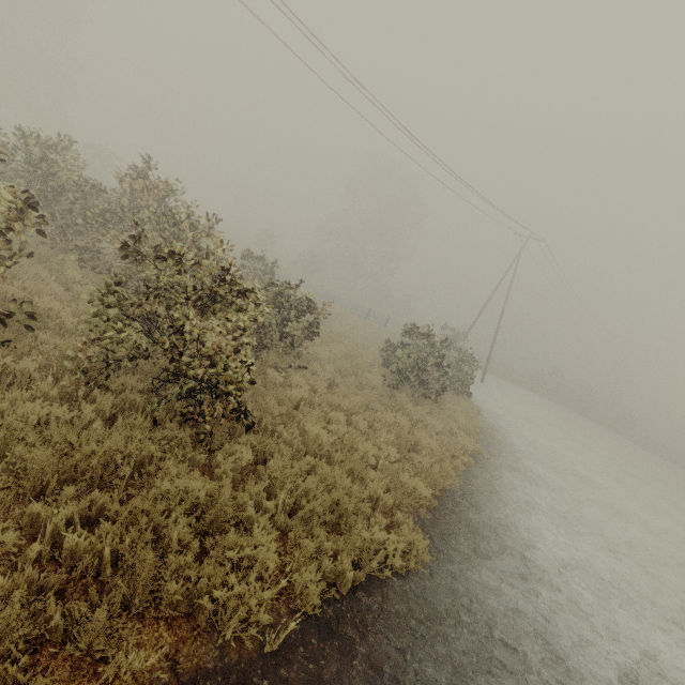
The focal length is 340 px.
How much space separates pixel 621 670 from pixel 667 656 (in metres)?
2.03

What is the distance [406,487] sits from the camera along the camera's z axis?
6750mm

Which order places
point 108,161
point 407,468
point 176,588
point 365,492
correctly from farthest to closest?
1. point 108,161
2. point 407,468
3. point 365,492
4. point 176,588

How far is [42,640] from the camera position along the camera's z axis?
111 inches

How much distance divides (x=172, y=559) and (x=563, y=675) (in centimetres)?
584

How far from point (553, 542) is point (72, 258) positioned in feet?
49.8

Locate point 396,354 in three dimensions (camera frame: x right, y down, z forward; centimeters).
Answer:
(201, 46, 1273)

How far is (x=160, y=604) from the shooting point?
343 cm

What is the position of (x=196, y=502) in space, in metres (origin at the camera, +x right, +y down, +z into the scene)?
(-1.82, 2.00, 4.27)

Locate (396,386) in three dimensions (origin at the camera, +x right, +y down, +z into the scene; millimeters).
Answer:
(2005, 1647, 12703)

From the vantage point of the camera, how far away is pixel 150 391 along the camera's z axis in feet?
19.8

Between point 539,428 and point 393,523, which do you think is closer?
point 393,523

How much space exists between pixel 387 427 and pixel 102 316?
7.22m

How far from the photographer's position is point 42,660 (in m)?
2.71

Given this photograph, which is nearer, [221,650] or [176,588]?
[176,588]

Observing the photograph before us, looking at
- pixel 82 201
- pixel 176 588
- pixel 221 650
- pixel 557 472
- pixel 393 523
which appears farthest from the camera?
pixel 557 472

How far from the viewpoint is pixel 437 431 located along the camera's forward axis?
427 inches

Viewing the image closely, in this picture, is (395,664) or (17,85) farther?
(17,85)

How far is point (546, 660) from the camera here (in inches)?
202

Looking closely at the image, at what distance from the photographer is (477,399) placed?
69.1ft

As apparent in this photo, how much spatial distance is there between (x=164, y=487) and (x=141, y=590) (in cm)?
102

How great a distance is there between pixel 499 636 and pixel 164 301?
7102 mm
